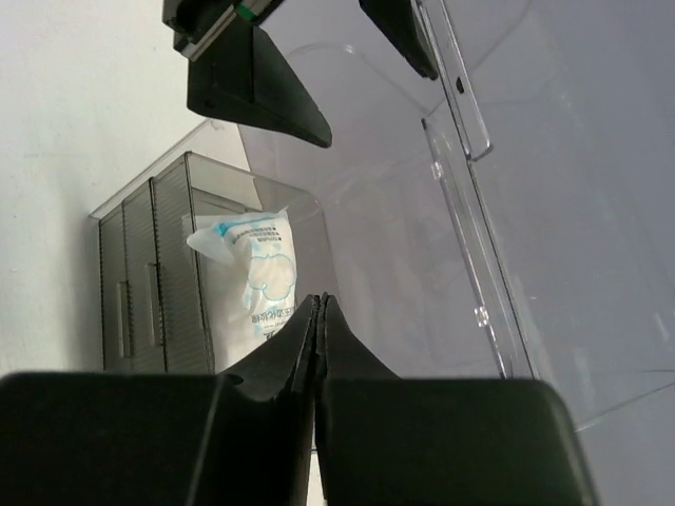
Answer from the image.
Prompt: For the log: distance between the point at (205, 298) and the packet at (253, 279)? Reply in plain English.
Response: Roughly 4.0 centimetres in a straight line.

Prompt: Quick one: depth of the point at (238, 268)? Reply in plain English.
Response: About 31.8 centimetres from the camera.

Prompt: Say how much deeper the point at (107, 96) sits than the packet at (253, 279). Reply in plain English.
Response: by 17.7 centimetres

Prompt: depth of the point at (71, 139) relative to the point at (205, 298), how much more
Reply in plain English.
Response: It's 12.1 centimetres farther away.

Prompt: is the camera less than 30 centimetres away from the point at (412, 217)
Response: no

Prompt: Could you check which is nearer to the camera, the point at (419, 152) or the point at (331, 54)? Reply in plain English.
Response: Pretty sure it's the point at (419, 152).

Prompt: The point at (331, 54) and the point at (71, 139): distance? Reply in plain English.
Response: My estimate is 35.3 centimetres.

